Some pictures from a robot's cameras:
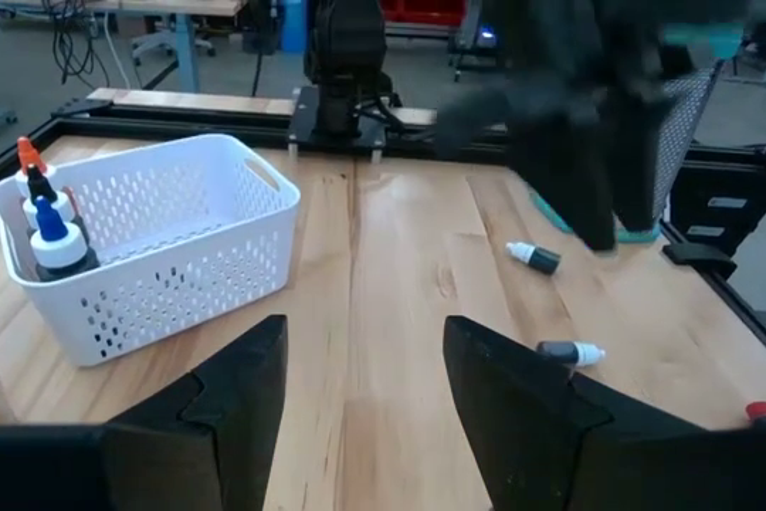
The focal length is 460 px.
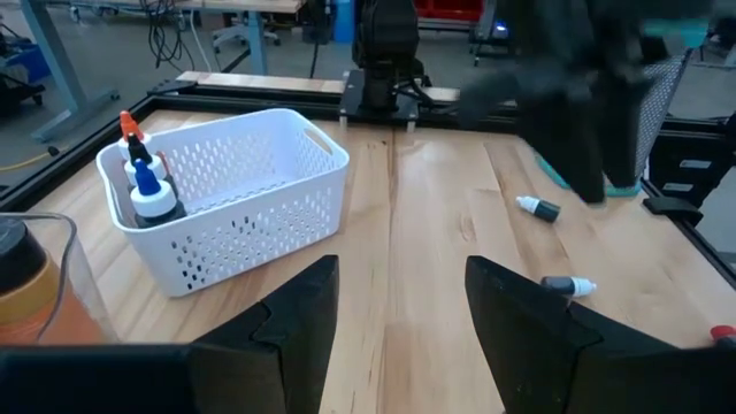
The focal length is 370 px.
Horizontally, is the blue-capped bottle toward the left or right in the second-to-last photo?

left

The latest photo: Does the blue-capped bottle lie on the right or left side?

left

